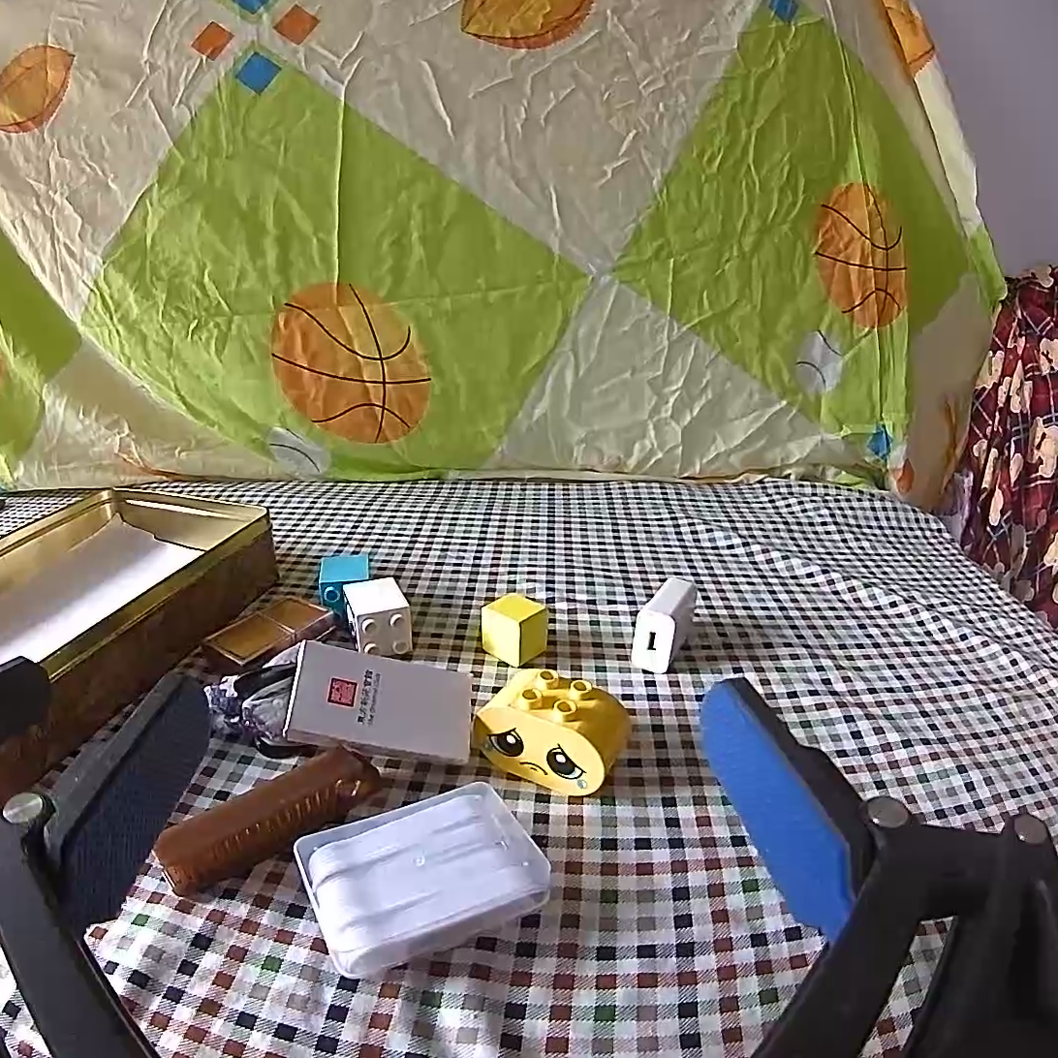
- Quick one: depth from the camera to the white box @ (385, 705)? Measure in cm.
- roughly 23.8 centimetres
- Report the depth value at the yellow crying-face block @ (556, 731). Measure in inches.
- roughly 8.9 inches
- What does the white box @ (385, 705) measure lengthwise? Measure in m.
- roughly 0.076 metres
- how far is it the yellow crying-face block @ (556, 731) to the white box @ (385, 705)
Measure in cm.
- roughly 7.1 centimetres
